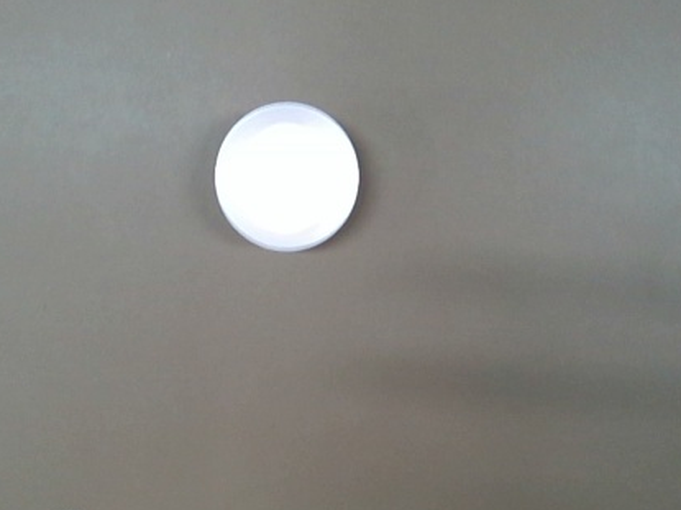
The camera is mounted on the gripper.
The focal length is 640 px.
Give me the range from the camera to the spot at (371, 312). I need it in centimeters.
59.1 cm

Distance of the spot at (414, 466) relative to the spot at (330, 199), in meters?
0.270 m

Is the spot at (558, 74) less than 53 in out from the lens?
Yes

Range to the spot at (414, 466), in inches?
23.9 in

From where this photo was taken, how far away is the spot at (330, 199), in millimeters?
563 mm

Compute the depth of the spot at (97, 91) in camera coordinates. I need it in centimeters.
56.6 cm

